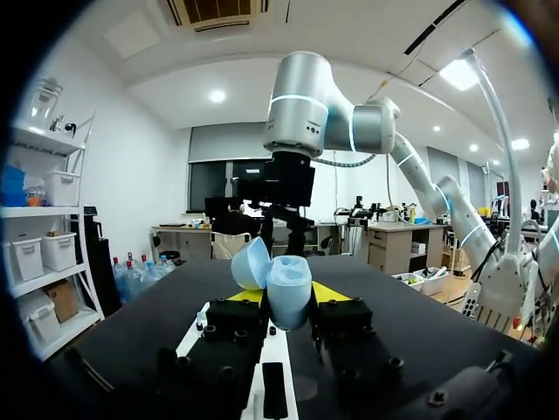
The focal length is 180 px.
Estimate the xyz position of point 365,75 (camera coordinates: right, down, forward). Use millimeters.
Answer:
(863, -1537, 1491)

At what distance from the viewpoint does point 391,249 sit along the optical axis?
163.3 centimetres

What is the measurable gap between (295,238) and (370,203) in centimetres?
301.6

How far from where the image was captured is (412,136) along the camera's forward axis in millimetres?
2750

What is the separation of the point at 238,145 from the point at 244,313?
3240mm

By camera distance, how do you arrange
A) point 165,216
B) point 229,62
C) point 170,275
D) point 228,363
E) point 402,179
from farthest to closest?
point 402,179, point 165,216, point 229,62, point 170,275, point 228,363

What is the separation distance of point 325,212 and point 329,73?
2.754m

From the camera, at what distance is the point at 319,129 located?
0.247m

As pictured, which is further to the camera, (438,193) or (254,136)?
(254,136)

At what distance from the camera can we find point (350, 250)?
7.902 feet

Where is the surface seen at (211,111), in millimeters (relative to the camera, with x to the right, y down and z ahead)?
(-1162, -1553, 2320)

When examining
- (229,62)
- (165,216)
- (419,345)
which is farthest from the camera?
(165,216)

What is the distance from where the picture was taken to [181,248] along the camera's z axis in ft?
8.544

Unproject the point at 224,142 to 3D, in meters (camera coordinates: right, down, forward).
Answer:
(-1.112, -1.256, 2.936)

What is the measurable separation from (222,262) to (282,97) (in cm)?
59.9

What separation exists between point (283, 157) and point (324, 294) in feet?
0.658

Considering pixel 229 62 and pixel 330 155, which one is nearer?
pixel 229 62

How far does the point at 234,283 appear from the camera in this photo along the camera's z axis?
0.455 metres

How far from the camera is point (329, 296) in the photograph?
9.4 centimetres

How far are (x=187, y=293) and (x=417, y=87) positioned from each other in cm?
275.3

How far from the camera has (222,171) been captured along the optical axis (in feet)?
9.904

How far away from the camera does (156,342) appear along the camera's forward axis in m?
0.174
